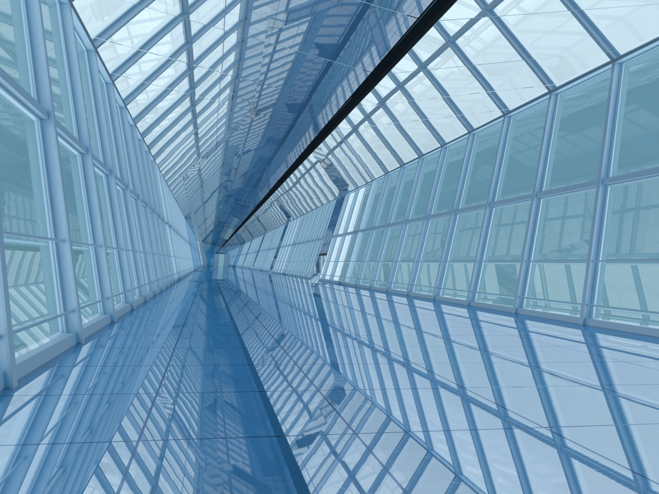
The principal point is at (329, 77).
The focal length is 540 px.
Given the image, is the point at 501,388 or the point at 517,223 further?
the point at 517,223

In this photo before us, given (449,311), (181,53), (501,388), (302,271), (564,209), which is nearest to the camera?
(501,388)

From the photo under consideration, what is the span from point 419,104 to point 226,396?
8.05 metres

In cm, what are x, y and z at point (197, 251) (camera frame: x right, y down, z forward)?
(-555, 733, 2288)

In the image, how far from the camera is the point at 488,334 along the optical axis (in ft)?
22.4

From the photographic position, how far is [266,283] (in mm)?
22184

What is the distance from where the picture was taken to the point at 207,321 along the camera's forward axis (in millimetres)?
7388

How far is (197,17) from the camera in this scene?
7.81 m

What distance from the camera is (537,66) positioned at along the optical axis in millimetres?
9482

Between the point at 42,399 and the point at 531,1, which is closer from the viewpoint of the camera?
the point at 42,399

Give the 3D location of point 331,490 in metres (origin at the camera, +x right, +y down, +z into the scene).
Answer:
(0.01, 1.50, 1.97)

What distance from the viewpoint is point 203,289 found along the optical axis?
15.8 metres

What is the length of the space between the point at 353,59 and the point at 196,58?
3017 mm

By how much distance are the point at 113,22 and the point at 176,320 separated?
15.1ft

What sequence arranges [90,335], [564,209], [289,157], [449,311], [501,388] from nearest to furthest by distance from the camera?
[501,388] < [90,335] < [449,311] < [289,157] < [564,209]

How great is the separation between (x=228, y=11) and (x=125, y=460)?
18.9ft

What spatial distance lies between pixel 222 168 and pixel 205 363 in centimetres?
1558

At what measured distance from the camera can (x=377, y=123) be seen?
39.4ft

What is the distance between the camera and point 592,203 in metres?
40.4

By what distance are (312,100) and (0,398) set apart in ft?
24.2

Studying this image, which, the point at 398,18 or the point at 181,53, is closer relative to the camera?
the point at 398,18

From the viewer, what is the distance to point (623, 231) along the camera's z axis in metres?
40.6

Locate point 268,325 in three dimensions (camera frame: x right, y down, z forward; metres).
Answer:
(-0.81, 3.27, 7.19)
